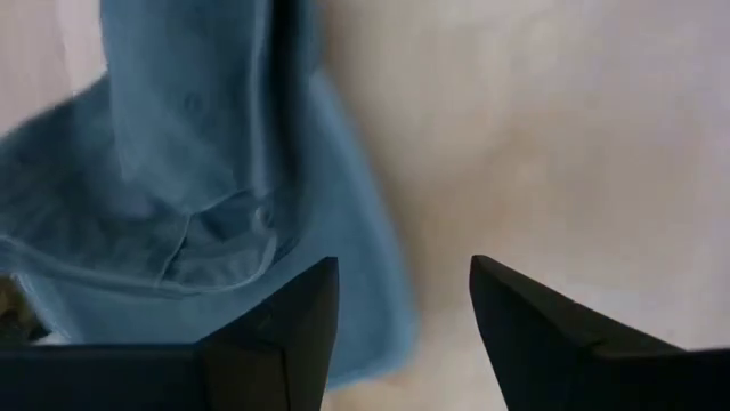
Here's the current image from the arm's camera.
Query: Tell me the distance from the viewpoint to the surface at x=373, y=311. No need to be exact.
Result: 7in
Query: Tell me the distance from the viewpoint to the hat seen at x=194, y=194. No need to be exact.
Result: 7in
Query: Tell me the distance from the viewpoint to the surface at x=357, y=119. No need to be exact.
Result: 7in
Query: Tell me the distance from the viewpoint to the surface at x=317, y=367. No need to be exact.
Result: 3in
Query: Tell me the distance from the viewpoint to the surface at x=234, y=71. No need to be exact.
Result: 6in
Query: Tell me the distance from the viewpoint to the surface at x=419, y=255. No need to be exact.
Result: 7in
